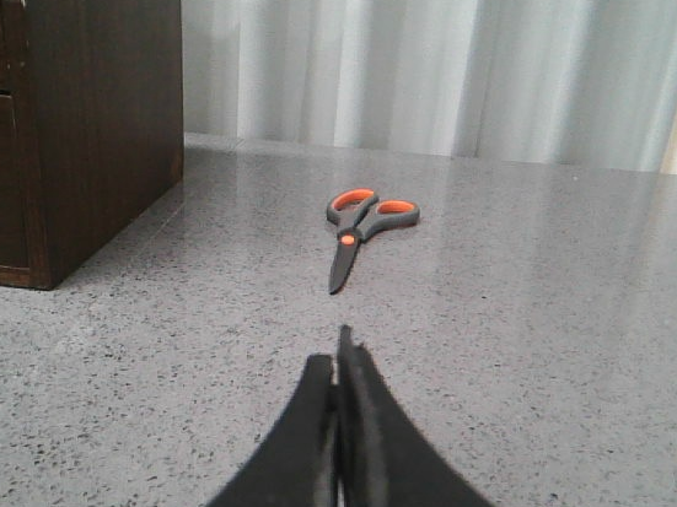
Question: Estimate the camera's range to the point at (101,427).
Answer: ~25.4 cm

Question: Along the viewing direction, how far away is the scissors at (359,232)?
Answer: ~47.0 cm

Question: As seen in the photo, which lies farther from the camera: the white curtain at (457,52) or the point at (500,279)?
Answer: the white curtain at (457,52)

Question: Estimate the distance that separates the white curtain at (457,52) and the scissors at (359,232).
Answer: ~36.1 cm

Question: Who's closer to the camera, the point at (614,503) or the point at (359,433)?
Answer: the point at (359,433)

Question: Determine the distance from the point at (359,433) to the point at (101,427).
Answer: ~20.3 cm

